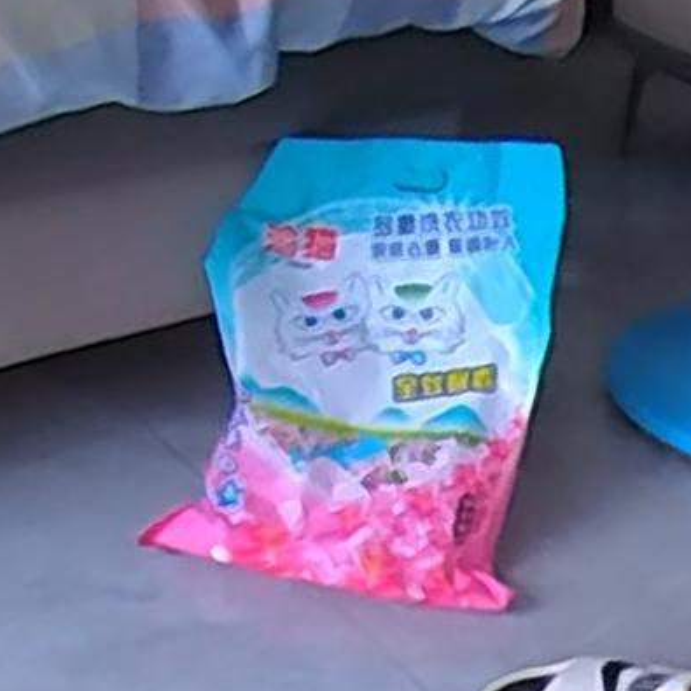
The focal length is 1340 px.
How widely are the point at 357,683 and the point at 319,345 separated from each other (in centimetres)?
24.6

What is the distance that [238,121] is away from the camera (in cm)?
93.7

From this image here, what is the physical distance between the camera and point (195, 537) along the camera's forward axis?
0.957 meters

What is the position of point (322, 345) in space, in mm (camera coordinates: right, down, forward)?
(-16, -1, 983)

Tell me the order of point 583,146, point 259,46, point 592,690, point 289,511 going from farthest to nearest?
point 583,146 → point 289,511 → point 259,46 → point 592,690

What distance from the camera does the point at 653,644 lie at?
896 millimetres

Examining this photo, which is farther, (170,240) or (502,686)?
(170,240)

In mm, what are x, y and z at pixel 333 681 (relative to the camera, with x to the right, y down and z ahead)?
(-7, 206, 855)

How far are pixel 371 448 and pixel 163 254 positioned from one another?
21.0 cm

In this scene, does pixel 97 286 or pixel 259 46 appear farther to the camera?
pixel 97 286

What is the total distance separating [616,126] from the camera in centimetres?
195.3

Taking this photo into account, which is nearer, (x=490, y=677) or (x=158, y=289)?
(x=490, y=677)

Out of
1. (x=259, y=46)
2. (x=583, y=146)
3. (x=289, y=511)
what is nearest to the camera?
(x=259, y=46)

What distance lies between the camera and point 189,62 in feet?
2.733

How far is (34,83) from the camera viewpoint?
2.550ft

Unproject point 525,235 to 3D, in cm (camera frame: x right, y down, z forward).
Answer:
(12.9, -7.9, 95.3)

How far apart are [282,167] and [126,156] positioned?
14.7cm

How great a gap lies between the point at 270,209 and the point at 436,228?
12.9 cm

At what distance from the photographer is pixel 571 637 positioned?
35.50 inches

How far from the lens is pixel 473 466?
36.85 inches

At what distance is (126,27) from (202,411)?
0.430 metres

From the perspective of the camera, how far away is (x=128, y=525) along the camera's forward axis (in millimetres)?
1010

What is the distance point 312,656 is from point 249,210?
332 mm
